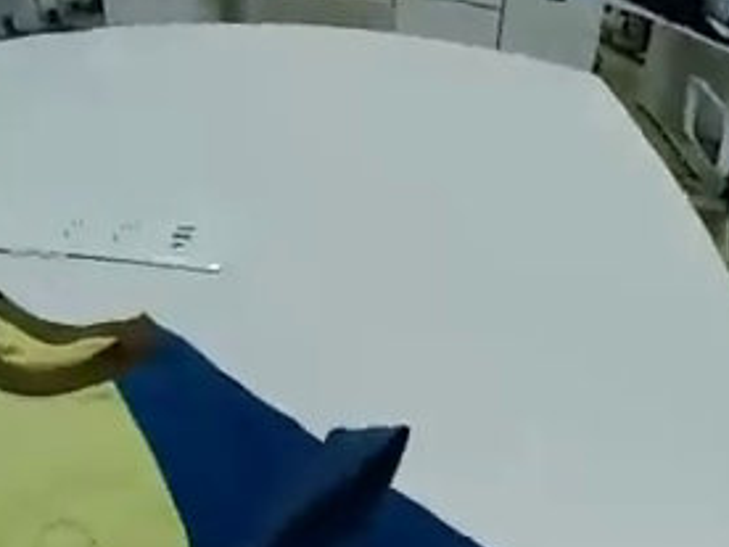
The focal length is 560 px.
Q1. Depth estimate for pixel (231, 196), please. Use centimetres. Reply in plain English.
A1. The range from the camera to pixel (231, 196) is 43.7 centimeters.

Q2. Estimate the camera's range to pixel (503, 482). Use centimetres. Reply in plain English.
A2. Seen from the camera, pixel (503, 482) lies at a depth of 27.2 centimeters.

Q3. So how far away from us is pixel (355, 14) in this picture in centimetres? Reply in plain English.
A3. Pixel (355, 14) appears at a camera distance of 395.2 centimeters.

Q4. the depth at pixel (93, 239) in centimetres? Reply in plain English.
A4. Looking through the camera, pixel (93, 239) is about 38.1 centimeters away.

Q5. Depth estimate for pixel (93, 85), please. Use centimetres. Reply in plain English.
A5. From the viewpoint of this photo, pixel (93, 85) is 62.4 centimeters away.

Q6. how far pixel (93, 239) from pixel (93, 85)
Use centimetres. Reply in plain English.
A6. Pixel (93, 239) and pixel (93, 85) sit about 35.2 centimeters from each other.

